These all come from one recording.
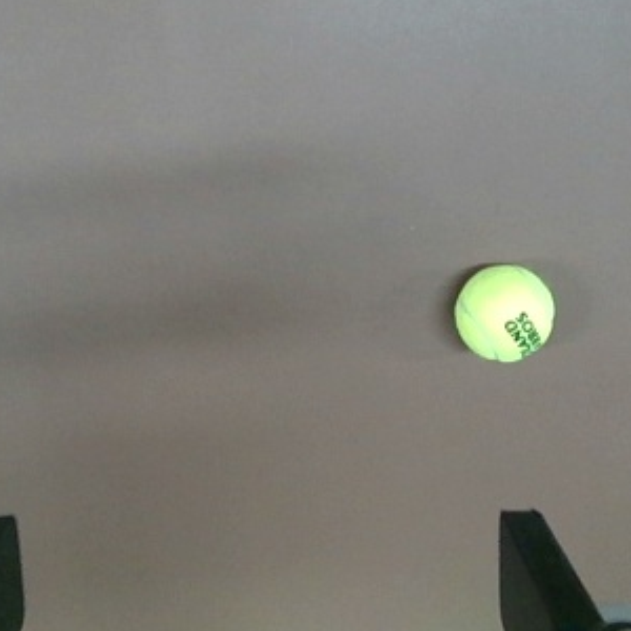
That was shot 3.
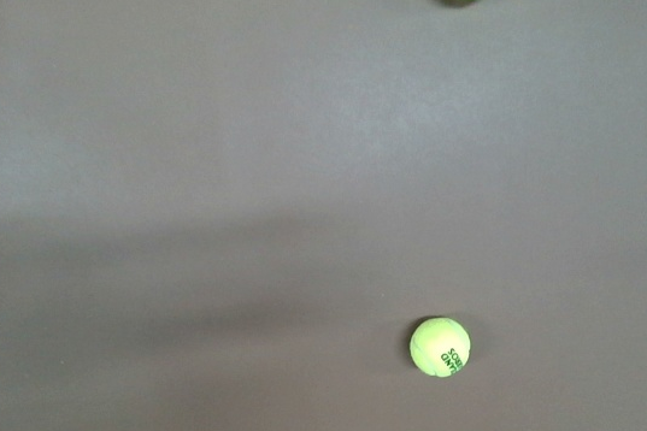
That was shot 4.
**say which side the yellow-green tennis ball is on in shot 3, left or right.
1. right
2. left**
1

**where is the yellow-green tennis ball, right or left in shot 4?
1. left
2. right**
2

